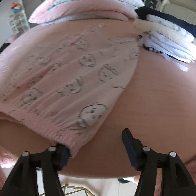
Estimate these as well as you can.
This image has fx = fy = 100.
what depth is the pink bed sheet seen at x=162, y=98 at 168 mm.
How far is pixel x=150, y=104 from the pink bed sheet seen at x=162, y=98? 42 mm.
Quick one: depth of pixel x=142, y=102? 165 mm.
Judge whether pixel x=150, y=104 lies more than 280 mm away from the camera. No.
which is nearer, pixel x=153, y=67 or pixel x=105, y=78 Pixel x=105, y=78.
